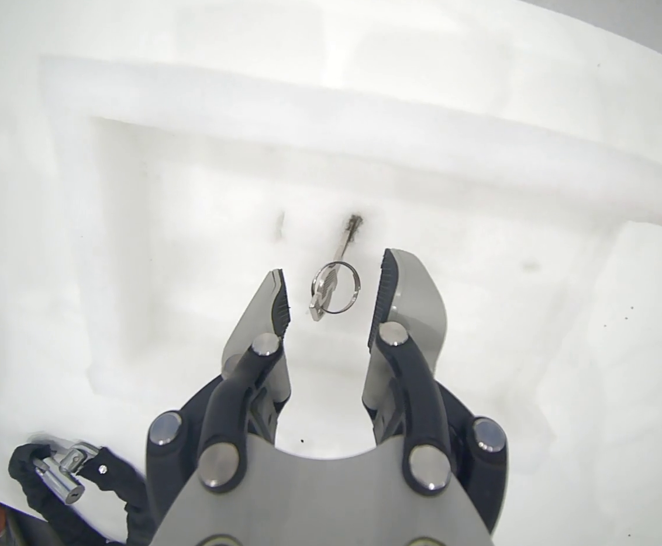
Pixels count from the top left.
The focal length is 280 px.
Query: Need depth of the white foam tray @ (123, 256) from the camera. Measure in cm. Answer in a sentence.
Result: The distance from the camera to the white foam tray @ (123, 256) is 17.1 cm.
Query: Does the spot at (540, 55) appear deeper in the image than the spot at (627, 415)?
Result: no
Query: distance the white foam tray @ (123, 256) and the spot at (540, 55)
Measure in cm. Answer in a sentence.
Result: The Euclidean distance from the white foam tray @ (123, 256) to the spot at (540, 55) measures 24.4 cm.
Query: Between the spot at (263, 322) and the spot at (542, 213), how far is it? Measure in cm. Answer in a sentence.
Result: The direct distance between the spot at (542, 213) and the spot at (263, 322) works out to 13.9 cm.
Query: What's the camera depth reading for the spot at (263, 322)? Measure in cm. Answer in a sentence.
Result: The spot at (263, 322) appears at a camera distance of 9.6 cm.
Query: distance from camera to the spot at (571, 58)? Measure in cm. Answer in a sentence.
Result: Measured from the camera, the spot at (571, 58) is 11.0 cm away.
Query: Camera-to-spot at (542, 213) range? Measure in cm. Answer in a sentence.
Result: The spot at (542, 213) appears at a camera distance of 13.0 cm.
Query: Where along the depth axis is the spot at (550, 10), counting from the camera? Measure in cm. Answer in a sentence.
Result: The distance from the camera to the spot at (550, 10) is 10.5 cm.
